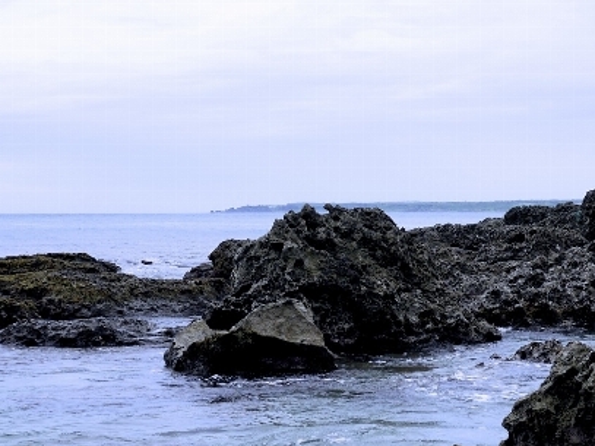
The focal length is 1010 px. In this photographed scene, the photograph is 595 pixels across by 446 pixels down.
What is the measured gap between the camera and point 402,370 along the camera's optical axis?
15894 millimetres

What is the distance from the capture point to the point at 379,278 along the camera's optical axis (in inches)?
719

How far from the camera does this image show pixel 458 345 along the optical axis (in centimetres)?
1857

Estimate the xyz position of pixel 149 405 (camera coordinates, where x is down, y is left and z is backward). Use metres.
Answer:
(2.37, 1.90, -13.29)

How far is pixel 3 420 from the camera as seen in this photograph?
12.5m

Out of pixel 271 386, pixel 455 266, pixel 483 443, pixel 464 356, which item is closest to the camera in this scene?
pixel 483 443

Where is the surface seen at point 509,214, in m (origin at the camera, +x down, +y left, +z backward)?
(-0.44, -10.29, -48.59)

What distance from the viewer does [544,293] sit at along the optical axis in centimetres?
2170

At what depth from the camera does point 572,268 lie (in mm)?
23057

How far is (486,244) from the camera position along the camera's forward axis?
37286 millimetres

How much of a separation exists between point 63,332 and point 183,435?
373 inches

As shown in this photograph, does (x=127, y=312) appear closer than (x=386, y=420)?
No

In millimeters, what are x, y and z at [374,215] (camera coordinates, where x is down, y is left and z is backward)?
(-137, -1507, -19639)

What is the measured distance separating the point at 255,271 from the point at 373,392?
5004 mm

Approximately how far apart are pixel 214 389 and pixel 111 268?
2210 centimetres

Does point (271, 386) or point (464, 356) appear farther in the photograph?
point (464, 356)

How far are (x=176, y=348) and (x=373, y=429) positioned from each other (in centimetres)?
589

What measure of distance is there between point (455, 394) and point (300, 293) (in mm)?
4589

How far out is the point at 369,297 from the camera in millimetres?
17844

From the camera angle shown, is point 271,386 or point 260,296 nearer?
point 271,386

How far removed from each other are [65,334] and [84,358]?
6.86 ft

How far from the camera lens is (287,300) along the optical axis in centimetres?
1649

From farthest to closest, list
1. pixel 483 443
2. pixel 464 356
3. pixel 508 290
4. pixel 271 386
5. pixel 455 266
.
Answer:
pixel 455 266 → pixel 508 290 → pixel 464 356 → pixel 271 386 → pixel 483 443
